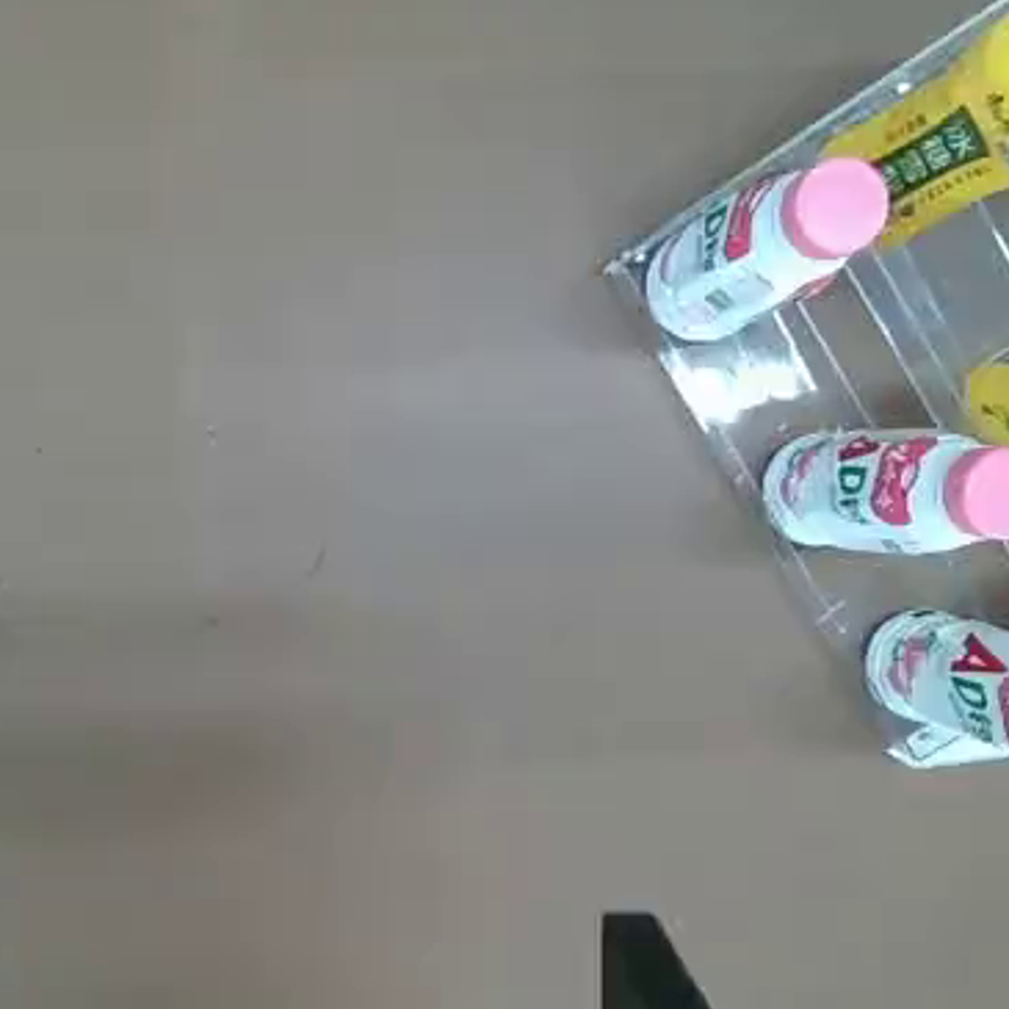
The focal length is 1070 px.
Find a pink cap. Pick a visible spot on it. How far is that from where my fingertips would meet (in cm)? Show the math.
Where the fingertips would meet: pixel (296, 924), depth: about 15.6 cm
Pink cap: pixel (833, 211), depth: about 43.8 cm
Ahead = object depth - fingertip depth = 43.8 - 15.6 = 28.2 cm
Right of the fingertips: about 20.6 cm
Down from the fingertips: about -19.4 cm
Straight-line distance = sqrt(ahead^2 + right^2 + down^2) = sqrt(28.2^2 + 20.6^2 + (-19.4)^2) = 39.9 cm
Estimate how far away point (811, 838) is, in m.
0.659
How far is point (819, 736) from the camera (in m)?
0.656
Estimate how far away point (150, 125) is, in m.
0.632
